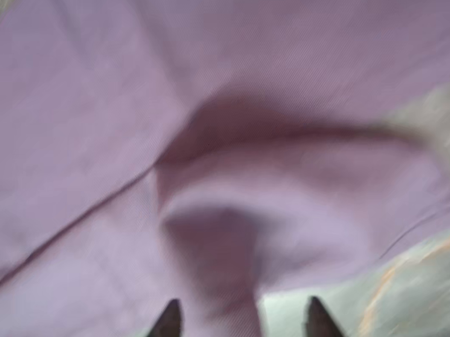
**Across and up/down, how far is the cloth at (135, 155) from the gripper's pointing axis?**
8.9 cm left, 2.8 cm down

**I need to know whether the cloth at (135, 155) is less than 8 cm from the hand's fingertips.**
no

